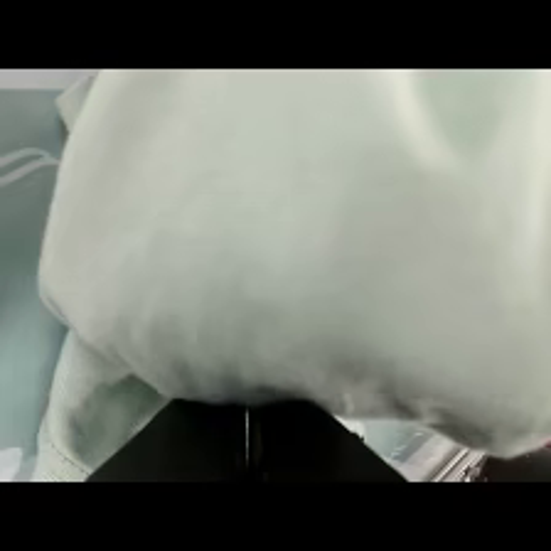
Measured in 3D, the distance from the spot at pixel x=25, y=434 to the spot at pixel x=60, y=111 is 9.7 cm.
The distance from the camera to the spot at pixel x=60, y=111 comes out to 15.8 cm.
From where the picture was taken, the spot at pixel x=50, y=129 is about 15.8 cm away.
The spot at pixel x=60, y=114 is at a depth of 15.9 cm.
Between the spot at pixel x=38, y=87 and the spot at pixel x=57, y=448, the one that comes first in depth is the spot at pixel x=38, y=87.
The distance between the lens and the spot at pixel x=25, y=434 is 18.1 cm.
